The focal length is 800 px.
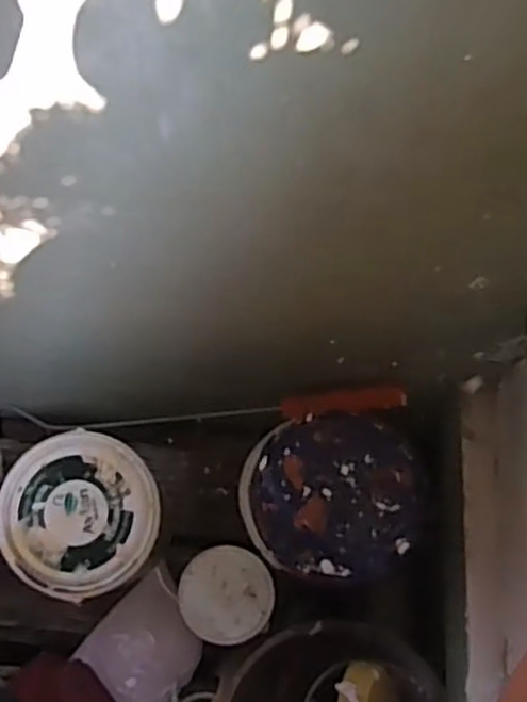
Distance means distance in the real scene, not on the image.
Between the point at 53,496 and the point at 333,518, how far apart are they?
1.115ft

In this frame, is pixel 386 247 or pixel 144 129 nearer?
pixel 144 129

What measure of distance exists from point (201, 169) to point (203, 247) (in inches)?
4.54

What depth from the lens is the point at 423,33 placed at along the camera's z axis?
436mm

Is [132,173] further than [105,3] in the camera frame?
Yes

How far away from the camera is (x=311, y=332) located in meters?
0.83

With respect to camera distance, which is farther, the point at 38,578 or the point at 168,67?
the point at 38,578

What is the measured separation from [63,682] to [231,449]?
0.35 m

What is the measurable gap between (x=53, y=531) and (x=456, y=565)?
44.1 centimetres

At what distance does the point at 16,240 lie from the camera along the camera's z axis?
65.8 cm

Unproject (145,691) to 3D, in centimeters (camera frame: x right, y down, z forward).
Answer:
(-13.8, 39.8, 91.0)

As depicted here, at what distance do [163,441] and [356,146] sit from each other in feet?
2.03

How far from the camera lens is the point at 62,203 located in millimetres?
606

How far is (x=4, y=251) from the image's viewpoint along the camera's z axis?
677 mm

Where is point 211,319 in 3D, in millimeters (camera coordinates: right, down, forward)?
(-54, -32, 821)

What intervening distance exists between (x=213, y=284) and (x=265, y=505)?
0.689 feet

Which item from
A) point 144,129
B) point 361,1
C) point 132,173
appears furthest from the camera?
point 132,173

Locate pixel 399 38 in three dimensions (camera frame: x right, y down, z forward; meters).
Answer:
(0.073, -0.167, 0.440)

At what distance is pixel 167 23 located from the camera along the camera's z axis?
1.417 feet

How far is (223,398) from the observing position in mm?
980

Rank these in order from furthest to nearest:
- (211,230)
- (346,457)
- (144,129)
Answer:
(346,457), (211,230), (144,129)

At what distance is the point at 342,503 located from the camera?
715 millimetres

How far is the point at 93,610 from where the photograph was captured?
1017 millimetres
